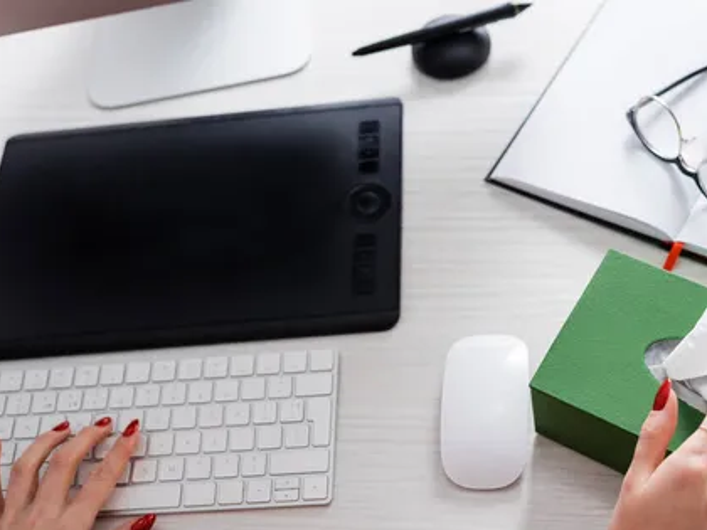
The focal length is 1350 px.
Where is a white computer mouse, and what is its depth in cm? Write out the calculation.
Position in the image: (485, 413)
Opposite edges: (482, 488), (489, 337)
Size in pixels = √((489 - 482)² + (488 - 337)²) = 151 px
Physical size ≈ 10.9 cm
Distance from the camera = focal length × physical size / size in pixels = 1350 × 10.9 / 151 = 97.5 cm
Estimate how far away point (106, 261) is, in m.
1.064
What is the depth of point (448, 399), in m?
0.982
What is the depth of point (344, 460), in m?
0.984
